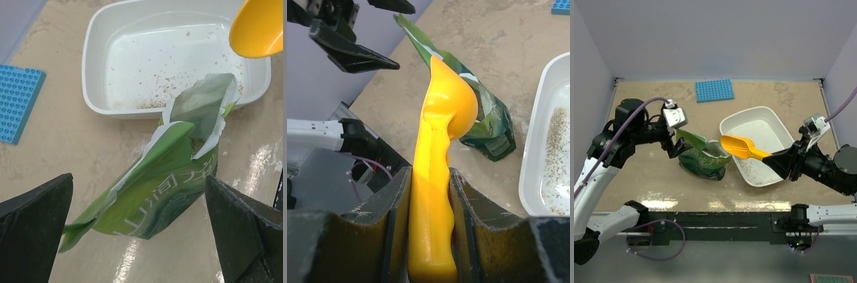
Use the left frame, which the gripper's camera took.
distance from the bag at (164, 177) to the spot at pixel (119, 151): 10.9 inches.
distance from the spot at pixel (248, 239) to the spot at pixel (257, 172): 15.2 inches.
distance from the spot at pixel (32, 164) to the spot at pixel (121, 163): 8.0 inches.
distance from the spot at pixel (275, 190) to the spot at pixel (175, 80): 11.8 inches.
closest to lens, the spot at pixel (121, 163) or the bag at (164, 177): The bag at (164, 177).
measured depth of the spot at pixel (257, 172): 16.7 inches.
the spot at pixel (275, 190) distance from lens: 16.2 inches.
